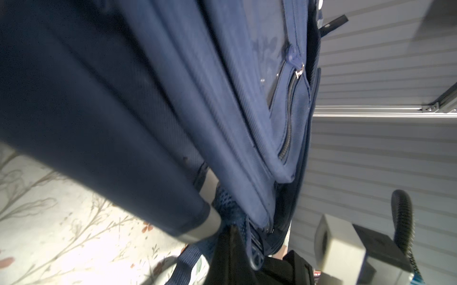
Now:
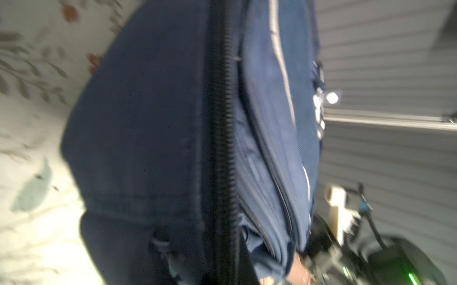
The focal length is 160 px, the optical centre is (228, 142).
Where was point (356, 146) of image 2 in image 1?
[344, 141]
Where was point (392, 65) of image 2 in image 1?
[376, 58]
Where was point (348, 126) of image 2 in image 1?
[335, 122]
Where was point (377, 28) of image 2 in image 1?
[361, 20]
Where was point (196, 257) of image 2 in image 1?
moved
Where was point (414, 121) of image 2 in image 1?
[397, 112]
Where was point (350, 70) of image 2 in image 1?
[334, 65]
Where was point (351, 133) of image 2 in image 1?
[338, 128]
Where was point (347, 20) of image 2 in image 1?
[331, 12]
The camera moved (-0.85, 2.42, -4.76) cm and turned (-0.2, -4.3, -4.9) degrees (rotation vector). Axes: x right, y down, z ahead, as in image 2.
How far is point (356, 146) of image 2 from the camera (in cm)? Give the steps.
Match in image 1: (344, 141)
Lens distortion: small
With the camera's turn undone = (344, 141) rotated by (0.2, 4.3, 4.9) degrees = (363, 151)
Parallax in x = 363 - 356 = 7 px, too small to triangulate
Depth by eye: about 73.8 cm
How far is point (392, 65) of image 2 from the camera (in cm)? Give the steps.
Match in image 1: (376, 58)
Lens distortion: small, but non-square pixels can throw off triangulation
Depth by eye: about 46.9 cm
